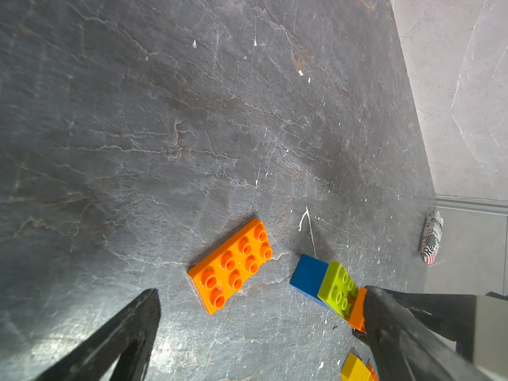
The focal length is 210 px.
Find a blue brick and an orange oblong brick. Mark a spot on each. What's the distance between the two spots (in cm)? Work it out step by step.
Blue brick: at (311, 269), depth ~ 21.0 cm
Orange oblong brick: at (220, 274), depth ~ 14.6 cm
Gap across the image ~ 8.0 cm
Depth gap = 21.0 - 14.6 = 6.4 cm
Distance = sqrt(gap across the image**2 + depth gap**2) = sqrt(8.0**2 + 6.4**2) = 10.2 cm
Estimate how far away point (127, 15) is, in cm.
10.9
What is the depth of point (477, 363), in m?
0.132
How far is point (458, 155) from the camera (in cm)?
60.5
